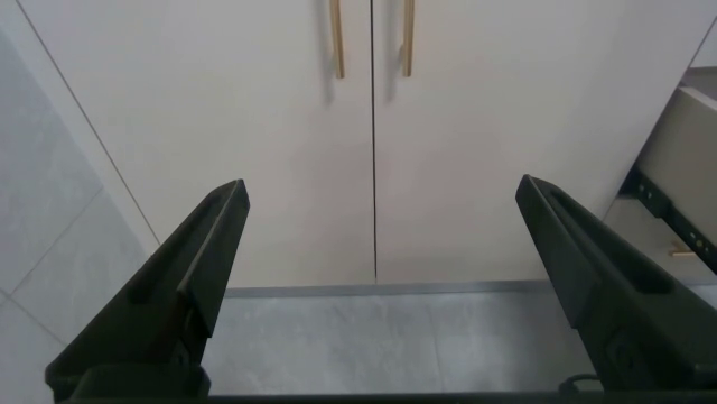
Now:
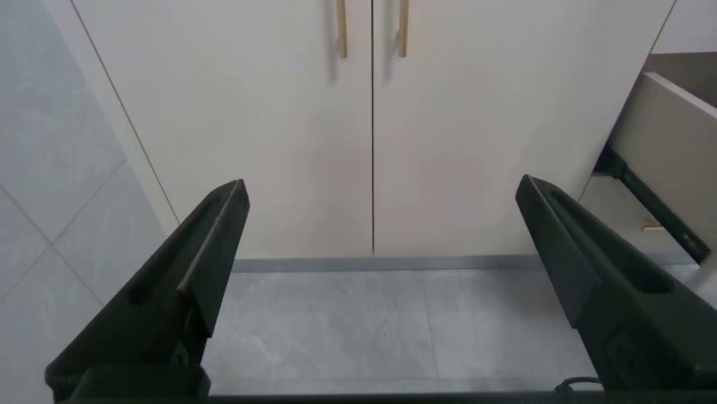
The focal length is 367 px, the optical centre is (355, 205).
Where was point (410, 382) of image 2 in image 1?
out of view
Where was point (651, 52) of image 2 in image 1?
[691, 65]
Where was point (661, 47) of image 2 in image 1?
[702, 60]
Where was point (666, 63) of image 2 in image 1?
[707, 76]
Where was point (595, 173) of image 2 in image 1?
[621, 195]
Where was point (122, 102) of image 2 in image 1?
[94, 129]
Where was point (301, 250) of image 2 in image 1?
[299, 279]
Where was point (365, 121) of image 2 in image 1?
[366, 145]
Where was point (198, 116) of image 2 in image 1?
[180, 142]
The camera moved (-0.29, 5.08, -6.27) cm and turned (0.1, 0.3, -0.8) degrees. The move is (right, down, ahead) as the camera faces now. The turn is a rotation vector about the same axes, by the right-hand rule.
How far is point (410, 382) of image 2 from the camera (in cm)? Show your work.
In image 1: out of view, so can't triangulate
Estimated depth ≈ 74.1 cm
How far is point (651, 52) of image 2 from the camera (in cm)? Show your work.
In image 1: (691, 65)
Lens distortion: small
With the camera's turn undone = (691, 65) rotated by (-0.1, -0.3, 0.8) degrees = (689, 71)
Shift in x = 689 − 651 = 38 px
Pixels from centre = 689 − 355 = 334 px
Depth = (focal length × move right − pixels from centre × move ahead) / shift = (367 × (-0.29) − 334 × (-6.27)) / 38 = (-106.43 − (-2094.18)) / 38 = 1987.75 / 38 = 52.3 cm
